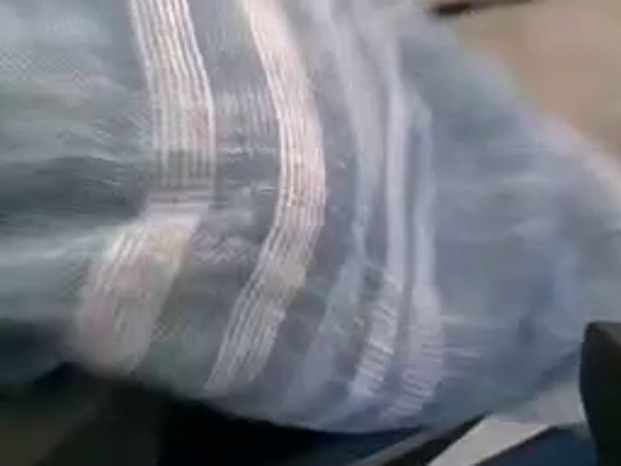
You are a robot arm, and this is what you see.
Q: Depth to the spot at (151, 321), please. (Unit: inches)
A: Roughly 3.6 inches.
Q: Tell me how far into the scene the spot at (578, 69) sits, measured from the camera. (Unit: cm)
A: Roughly 241.2 centimetres.
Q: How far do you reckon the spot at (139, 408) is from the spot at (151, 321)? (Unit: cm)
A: Roughly 1.0 centimetres.
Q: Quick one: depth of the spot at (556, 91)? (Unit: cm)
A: Roughly 229.4 centimetres.
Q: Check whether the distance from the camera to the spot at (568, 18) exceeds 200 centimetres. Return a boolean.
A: True
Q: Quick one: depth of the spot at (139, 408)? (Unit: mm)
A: Roughly 91 millimetres.
